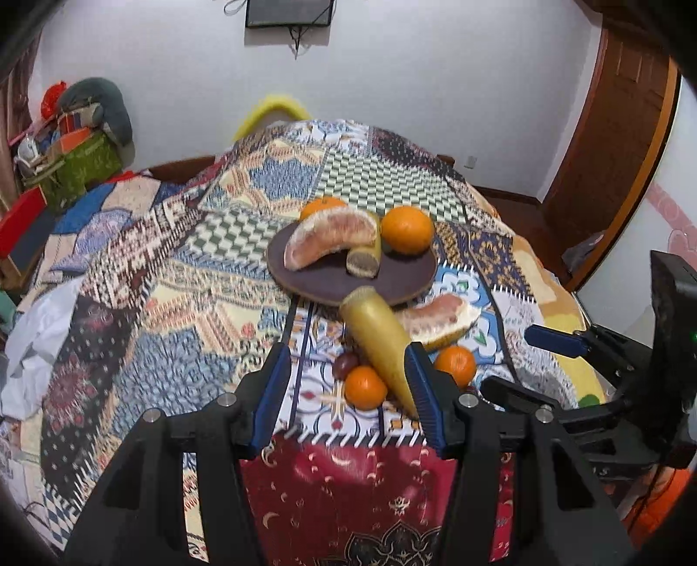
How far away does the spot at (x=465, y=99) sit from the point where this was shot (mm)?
1218 millimetres from the camera.
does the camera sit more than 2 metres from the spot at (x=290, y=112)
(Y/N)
N
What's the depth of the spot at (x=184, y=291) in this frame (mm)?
About 232 millimetres.
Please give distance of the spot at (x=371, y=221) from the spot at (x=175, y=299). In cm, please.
I get 21.2 centimetres.
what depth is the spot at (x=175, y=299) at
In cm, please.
Close to 22.2 centimetres.
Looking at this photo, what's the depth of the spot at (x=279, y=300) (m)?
I'd estimate 0.253 metres.
